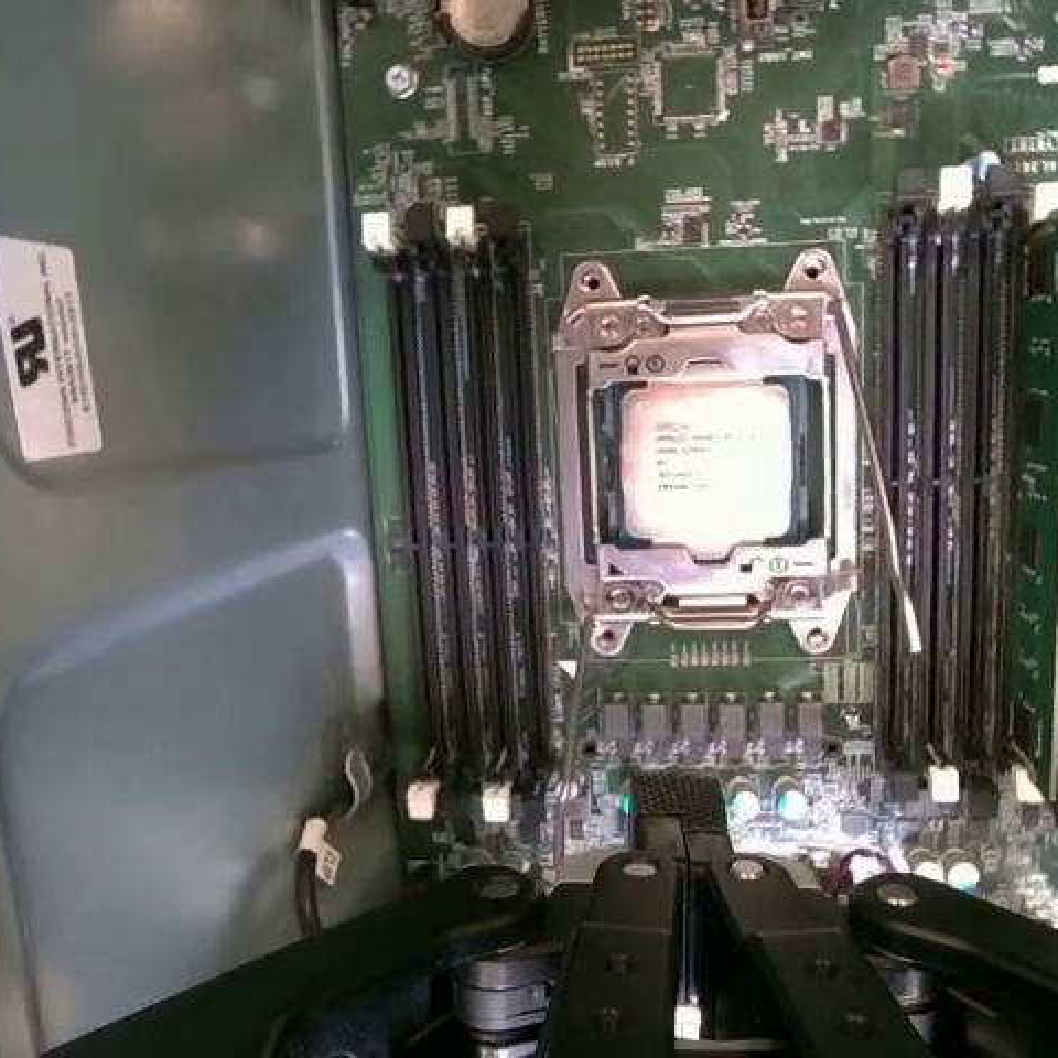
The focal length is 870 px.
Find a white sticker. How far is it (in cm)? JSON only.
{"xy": [34, 274], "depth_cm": 11.9}
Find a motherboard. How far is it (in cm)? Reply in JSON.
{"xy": [836, 351], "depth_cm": 21.7}
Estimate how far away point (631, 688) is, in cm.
23.7
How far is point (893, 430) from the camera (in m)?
0.217
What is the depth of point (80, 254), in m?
0.129
